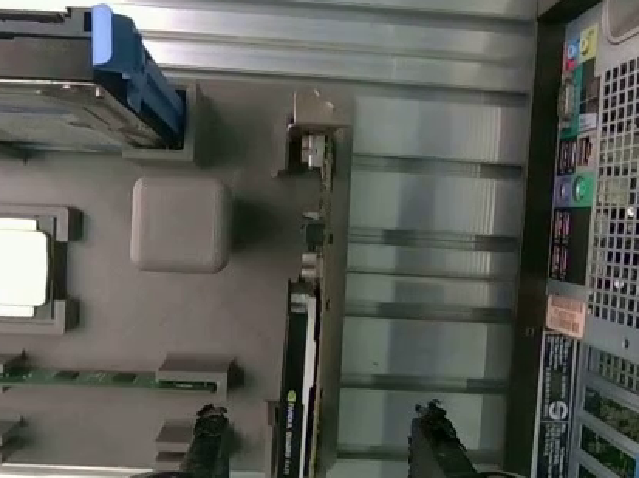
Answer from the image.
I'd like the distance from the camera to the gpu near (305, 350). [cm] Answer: around 25.0cm
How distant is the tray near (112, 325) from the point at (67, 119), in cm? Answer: around 13.6cm
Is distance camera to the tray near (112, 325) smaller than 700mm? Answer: yes
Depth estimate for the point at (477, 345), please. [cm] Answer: around 33.7cm
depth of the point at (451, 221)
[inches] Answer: around 13.2in
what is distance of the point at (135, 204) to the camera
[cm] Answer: around 18.2cm
